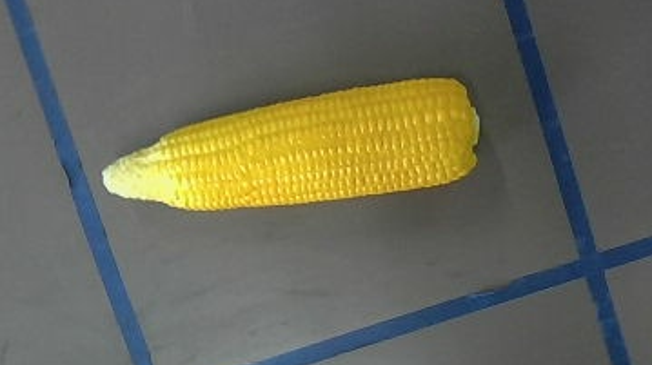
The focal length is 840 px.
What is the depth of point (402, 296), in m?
0.437
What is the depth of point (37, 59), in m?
0.425
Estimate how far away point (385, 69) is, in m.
0.425
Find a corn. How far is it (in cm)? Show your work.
Position in the image: (405, 133)
Endpoints: (104, 180), (475, 125)
Apparent size = √((475 − 104)² + (180 − 125)²) = 375 px
Actual size ≈ 18.0 cm
Depth = focal length × actual size / apparent size = 840 × 18.0 / 375 = 40.3 cm
